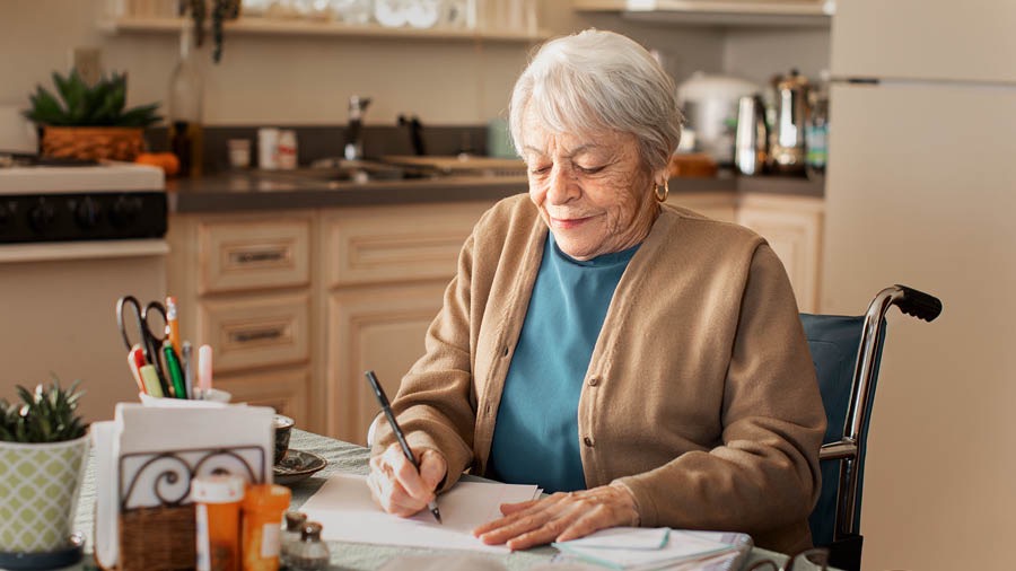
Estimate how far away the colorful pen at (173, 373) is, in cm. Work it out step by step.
Edge pixels: (168, 342), (180, 399)
Real size across the view ~ 5.4 cm
Size in the image = sqrt((180 - 168)**2 + (399 - 342)**2) = 58 px
Focal length ~ 1320 px
Distance from the camera = focal length * real size / size in the image = 1320 * 5.4 / 58 = 122.9 cm
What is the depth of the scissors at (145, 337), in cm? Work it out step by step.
Edge pixels: (163, 302), (164, 393)
Real size across the view ~ 8.5 cm
Size in the image = sqrt((164 - 163)**2 + (393 - 302)**2) = 91 px
Distance from the camera = focal length * real size / size in the image = 1320 * 8.5 / 91 = 123.3 cm
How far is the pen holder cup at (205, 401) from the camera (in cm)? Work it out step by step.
Edge pixels: (138, 399), (231, 397)
Real size across the view ~ 8.5 cm
Size in the image = sqrt((231 - 138)**2 + (399 - 397)**2) = 93 px
Distance from the camera = focal length * real size / size in the image = 1320 * 8.5 / 93 = 120.6 cm
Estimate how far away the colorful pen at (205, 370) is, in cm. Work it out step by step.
Edge pixels: (204, 344), (204, 397)
Real size across the view ~ 5.0 cm
Size in the image = 397 - 344 = 53 px
Distance from the camera = focal length * real size / size in the image = 1320 * 5.0 / 53 = 124.5 cm
